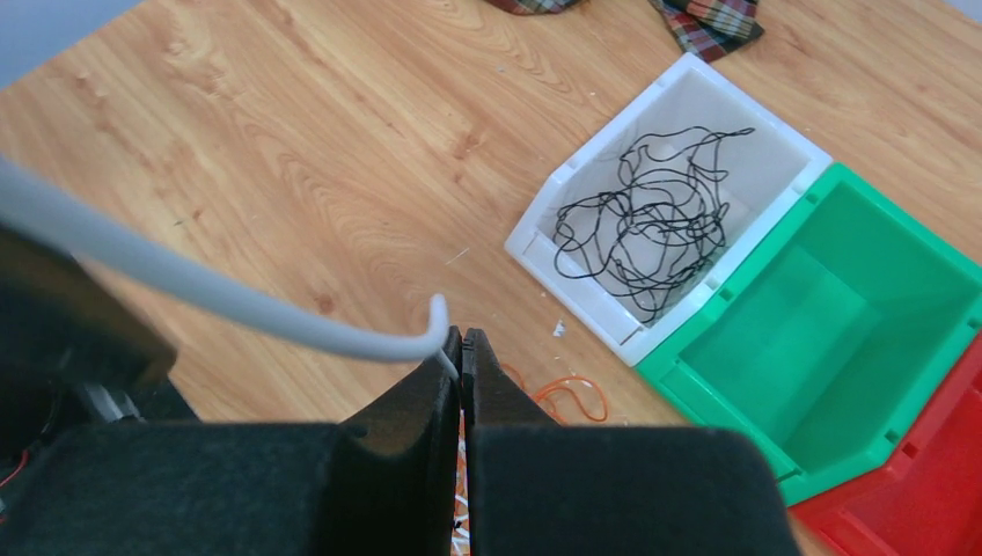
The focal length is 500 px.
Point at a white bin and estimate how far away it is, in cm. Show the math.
Location: (771, 159)
Edge pixels: (565, 304), (755, 103)
Apparent span = √((755 − 565)² + (304 − 103)²) = 277 px
Actual span ≈ 18.4 cm
Depth = focal length × actual span ÷ apparent span = 500 × 18.4 ÷ 277 = 33.2 cm
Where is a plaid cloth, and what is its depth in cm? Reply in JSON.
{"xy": [713, 26], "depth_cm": 43.0}
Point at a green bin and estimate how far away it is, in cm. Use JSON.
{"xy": [810, 359], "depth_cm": 35.5}
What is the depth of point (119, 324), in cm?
5.8
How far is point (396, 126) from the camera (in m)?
0.416
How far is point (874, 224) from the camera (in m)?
0.316
